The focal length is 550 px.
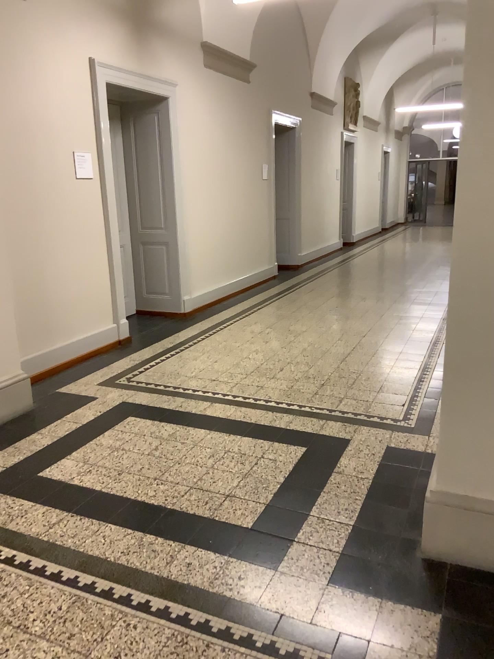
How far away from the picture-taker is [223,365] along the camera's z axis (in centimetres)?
450

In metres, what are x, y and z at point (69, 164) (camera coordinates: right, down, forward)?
(-1.44, -1.28, 4.46)

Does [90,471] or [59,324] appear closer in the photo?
[90,471]

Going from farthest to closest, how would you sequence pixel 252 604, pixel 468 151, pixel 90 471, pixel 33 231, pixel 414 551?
pixel 33 231
pixel 90 471
pixel 414 551
pixel 252 604
pixel 468 151

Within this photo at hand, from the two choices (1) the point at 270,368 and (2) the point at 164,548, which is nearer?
(2) the point at 164,548

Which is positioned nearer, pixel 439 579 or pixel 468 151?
pixel 468 151

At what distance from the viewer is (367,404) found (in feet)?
11.9

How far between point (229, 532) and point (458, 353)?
3.93 ft

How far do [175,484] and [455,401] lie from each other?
142 centimetres

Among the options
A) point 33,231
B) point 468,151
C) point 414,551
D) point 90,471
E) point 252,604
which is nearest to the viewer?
point 468,151

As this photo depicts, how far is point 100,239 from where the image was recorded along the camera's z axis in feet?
16.1

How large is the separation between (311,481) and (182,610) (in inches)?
39.5

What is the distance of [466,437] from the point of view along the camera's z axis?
2006 millimetres

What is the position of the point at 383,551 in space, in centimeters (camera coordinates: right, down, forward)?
(55, 91, 218)

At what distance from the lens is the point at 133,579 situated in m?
2.05

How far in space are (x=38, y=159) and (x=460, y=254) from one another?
3.37m

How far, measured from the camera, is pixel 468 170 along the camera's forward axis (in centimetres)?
175

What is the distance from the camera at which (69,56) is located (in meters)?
4.40

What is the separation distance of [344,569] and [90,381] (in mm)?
2690

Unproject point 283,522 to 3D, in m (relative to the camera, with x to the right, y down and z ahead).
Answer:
(0.16, 0.87, 2.39)

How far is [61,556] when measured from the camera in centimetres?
218

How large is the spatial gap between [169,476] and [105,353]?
2396 mm

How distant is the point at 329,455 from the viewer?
2965 mm
